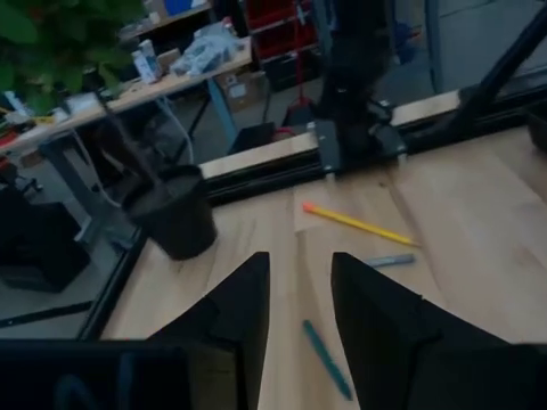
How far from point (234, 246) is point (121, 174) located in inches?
114.45

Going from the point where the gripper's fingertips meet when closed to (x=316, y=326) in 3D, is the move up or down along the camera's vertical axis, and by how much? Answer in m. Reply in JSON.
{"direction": "down", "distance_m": 0.098}

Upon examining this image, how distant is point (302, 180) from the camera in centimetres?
58.3

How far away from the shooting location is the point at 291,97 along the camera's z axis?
3568 mm

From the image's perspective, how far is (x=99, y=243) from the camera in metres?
2.451

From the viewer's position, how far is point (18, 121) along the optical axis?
2.333 metres

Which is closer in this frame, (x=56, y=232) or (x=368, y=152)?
(x=368, y=152)

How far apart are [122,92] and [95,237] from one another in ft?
3.304

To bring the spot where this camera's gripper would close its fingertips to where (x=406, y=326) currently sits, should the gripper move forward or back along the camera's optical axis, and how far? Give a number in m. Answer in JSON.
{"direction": "back", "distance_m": 0.046}

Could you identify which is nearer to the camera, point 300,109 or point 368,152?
point 368,152

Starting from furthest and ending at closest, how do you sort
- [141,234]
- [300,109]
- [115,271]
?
1. [300,109]
2. [141,234]
3. [115,271]

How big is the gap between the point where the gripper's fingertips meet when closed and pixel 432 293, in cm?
28.1

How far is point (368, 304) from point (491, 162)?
1.598 feet

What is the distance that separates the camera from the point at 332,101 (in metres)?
0.516

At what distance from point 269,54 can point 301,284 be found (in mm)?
3689

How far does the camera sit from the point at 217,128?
11.528ft

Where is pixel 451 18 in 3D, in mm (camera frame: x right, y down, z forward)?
(1832, -1913, 3770)

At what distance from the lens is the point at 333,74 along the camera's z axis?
0.485 m

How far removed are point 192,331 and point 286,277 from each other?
1.213 feet

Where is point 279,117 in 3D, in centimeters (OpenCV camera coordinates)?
(5.5, -75.9, 322.7)

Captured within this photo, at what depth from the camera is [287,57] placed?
3.703m

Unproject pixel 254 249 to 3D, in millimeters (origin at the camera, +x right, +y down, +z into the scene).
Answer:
(-25, 59, 486)

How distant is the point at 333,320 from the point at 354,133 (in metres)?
0.289

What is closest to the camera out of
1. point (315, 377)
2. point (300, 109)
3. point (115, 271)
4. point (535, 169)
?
point (315, 377)

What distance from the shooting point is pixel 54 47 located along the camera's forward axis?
32.2 centimetres

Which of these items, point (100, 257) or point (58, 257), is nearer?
point (58, 257)

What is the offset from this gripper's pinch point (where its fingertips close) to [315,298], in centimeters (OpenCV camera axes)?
(3.3, 7.8, 27.6)
